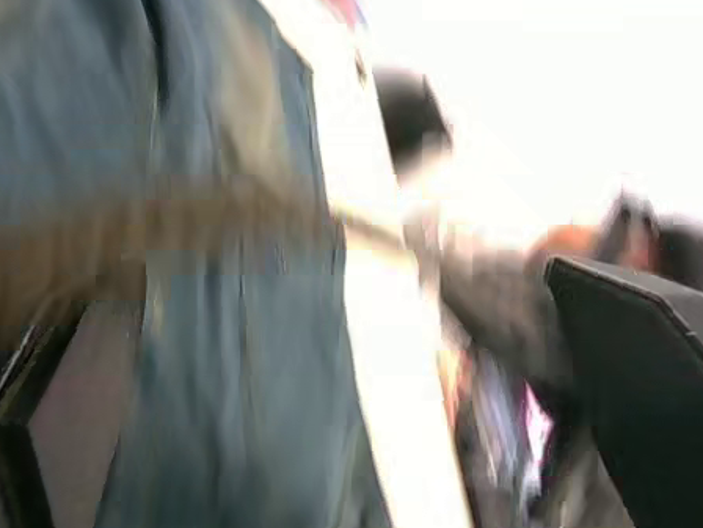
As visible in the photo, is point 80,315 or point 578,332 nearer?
point 80,315

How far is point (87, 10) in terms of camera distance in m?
0.212

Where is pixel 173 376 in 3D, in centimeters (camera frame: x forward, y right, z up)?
(22.0, -6.4, -4.0)

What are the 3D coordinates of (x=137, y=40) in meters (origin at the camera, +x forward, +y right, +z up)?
(0.234, -0.083, 0.087)

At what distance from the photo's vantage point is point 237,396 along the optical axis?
0.252 meters

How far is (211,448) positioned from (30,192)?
114 millimetres

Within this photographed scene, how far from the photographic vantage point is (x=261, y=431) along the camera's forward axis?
0.264 meters

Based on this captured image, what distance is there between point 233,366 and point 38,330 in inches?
7.40

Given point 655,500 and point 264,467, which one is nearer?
point 655,500

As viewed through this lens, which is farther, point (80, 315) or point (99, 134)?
point (99, 134)

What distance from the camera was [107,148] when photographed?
20.5 centimetres

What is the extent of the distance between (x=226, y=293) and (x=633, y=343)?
0.667 feet

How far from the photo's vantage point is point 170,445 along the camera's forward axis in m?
0.212

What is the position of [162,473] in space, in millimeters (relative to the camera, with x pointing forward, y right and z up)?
(206, -64, -70)

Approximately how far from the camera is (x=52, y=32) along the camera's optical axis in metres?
0.193

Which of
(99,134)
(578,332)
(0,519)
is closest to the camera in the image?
(0,519)

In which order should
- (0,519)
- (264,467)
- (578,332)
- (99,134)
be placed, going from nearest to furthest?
(0,519) < (578,332) < (99,134) < (264,467)

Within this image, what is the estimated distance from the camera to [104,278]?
0.084 m

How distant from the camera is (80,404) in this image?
7.1cm

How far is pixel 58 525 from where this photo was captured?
66mm

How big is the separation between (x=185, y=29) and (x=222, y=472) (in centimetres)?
19.2

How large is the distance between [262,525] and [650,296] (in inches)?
8.32

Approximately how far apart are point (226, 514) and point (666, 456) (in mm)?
191
